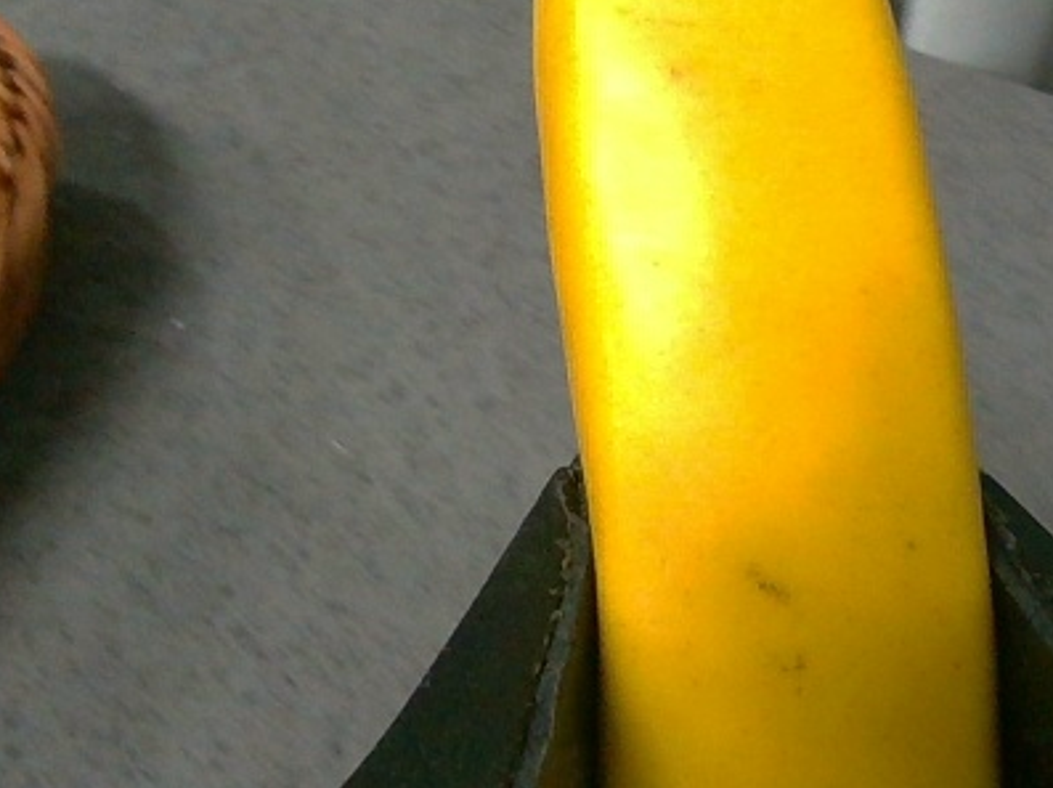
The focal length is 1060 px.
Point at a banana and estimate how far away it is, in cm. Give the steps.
Location: (751, 293)
Opposite edges: (564, 320), (948, 289)
Span in pixels = sqrt((948 - 564)^2 + (320 - 289)^2) = 385 px
Physical span ≈ 2.9 cm
Distance from the camera = focal length * physical span / span in pixels = 1060 * 2.9 / 385 = 8.0 cm
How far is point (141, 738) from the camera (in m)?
0.286
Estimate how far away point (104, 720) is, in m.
0.289
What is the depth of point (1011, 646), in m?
0.077
